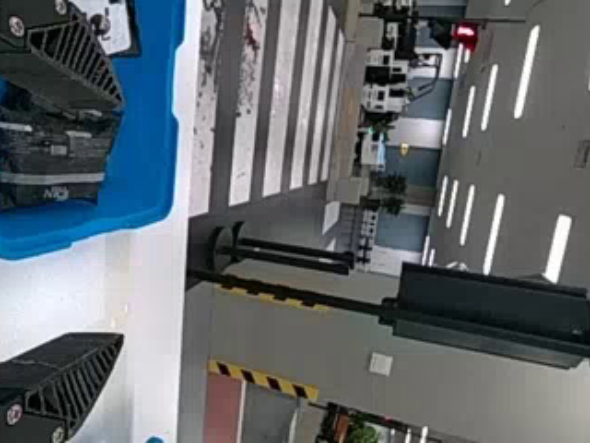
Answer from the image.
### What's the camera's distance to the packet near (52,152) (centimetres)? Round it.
31 centimetres.

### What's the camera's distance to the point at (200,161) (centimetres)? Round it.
226 centimetres.

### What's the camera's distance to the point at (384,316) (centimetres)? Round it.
169 centimetres.

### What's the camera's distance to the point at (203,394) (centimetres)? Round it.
284 centimetres.

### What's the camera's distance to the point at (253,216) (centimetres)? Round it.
333 centimetres.

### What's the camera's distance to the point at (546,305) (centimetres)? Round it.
164 centimetres.

